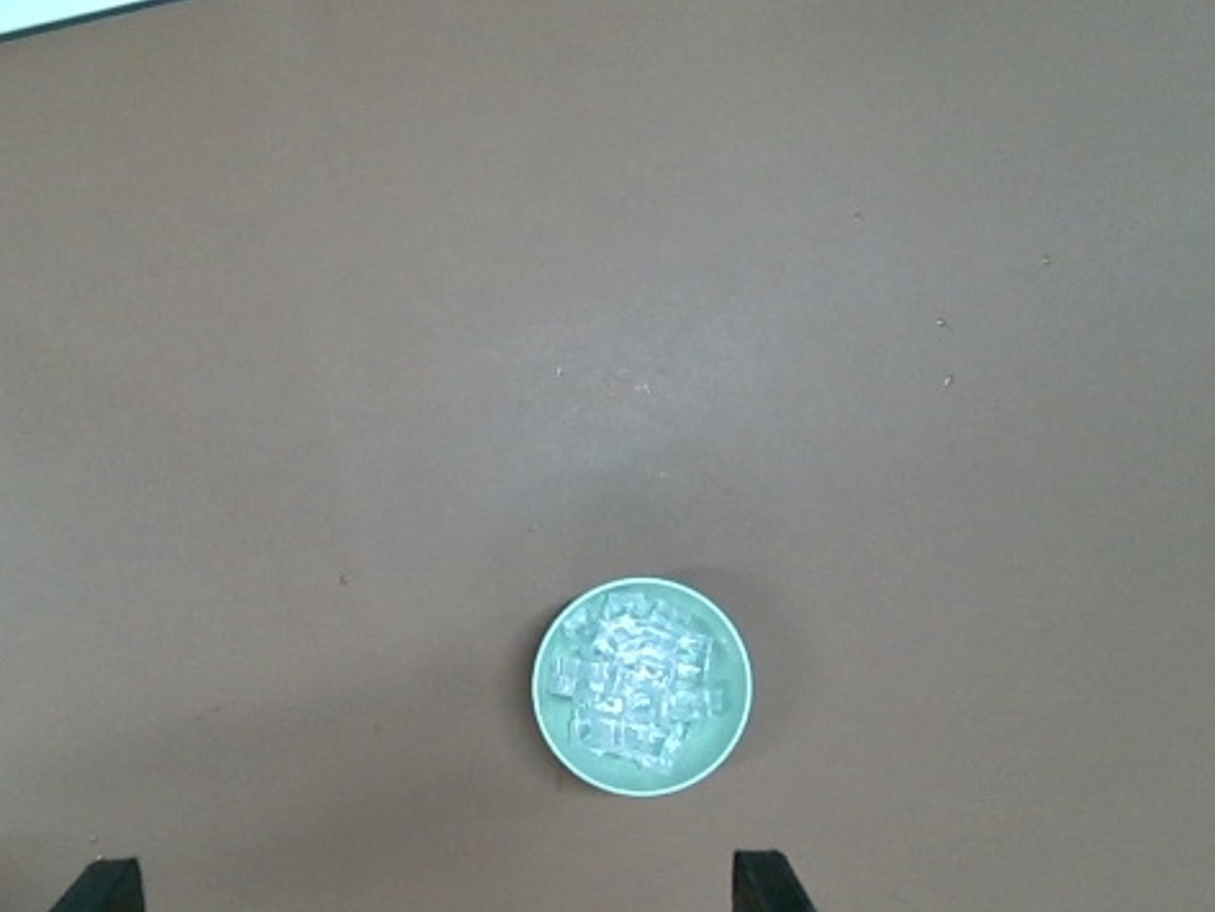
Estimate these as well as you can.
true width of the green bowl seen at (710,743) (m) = 0.135
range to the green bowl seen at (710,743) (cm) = 61.3
